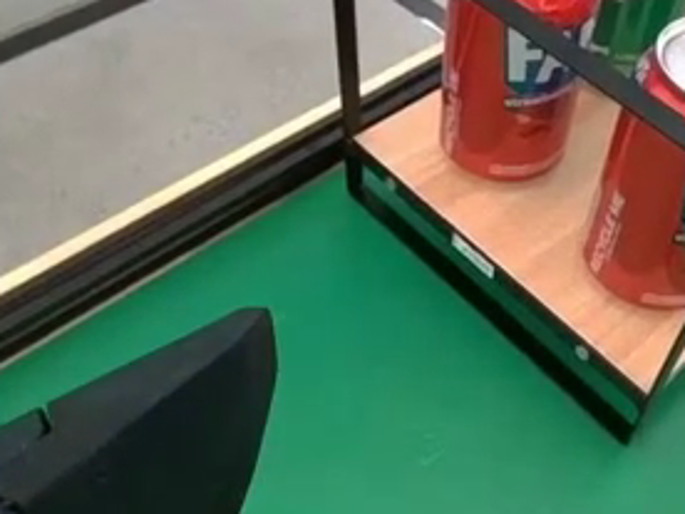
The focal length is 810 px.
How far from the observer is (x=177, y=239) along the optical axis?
0.443m

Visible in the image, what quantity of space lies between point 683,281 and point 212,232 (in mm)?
249

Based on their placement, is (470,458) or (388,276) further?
(388,276)

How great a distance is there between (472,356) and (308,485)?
0.100 m

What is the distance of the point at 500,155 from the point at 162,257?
18.3 cm

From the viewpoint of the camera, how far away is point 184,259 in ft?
1.473

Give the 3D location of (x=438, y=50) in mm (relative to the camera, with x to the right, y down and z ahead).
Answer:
(63, -135, 519)

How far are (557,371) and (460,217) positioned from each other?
0.089 m

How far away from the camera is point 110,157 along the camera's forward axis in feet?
5.561

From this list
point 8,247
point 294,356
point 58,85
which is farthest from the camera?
point 58,85

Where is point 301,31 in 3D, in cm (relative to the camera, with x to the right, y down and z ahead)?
(-9.3, -54.3, 194.7)

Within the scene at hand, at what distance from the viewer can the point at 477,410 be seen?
1.277ft

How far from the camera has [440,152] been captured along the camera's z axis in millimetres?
419

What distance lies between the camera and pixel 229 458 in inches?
3.84

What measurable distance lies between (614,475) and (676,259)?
4.42 inches

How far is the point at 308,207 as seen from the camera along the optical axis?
467 millimetres

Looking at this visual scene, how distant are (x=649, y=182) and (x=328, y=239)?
0.665 feet

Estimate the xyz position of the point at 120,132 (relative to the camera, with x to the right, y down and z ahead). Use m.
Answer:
(-0.443, -0.257, 1.736)

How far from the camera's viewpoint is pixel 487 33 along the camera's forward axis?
0.331 meters

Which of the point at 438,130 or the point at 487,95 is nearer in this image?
the point at 487,95

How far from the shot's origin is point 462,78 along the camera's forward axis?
1.190 ft

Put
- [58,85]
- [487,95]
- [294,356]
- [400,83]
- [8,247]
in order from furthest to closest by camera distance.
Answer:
[58,85]
[8,247]
[400,83]
[294,356]
[487,95]

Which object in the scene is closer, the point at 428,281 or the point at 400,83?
the point at 428,281
